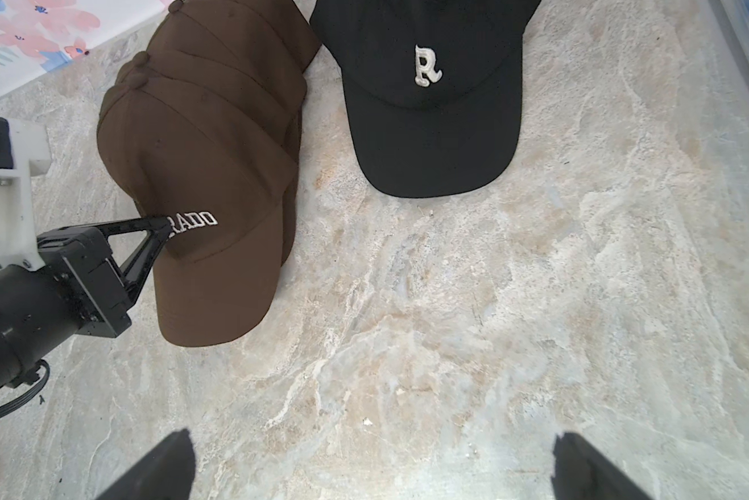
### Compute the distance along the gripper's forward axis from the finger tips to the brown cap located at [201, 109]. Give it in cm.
~27.9cm

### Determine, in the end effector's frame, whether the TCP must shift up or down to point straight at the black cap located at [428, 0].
up

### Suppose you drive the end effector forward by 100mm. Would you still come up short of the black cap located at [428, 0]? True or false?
true

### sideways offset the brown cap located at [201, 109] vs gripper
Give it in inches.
6.2in left

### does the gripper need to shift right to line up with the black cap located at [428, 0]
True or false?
true

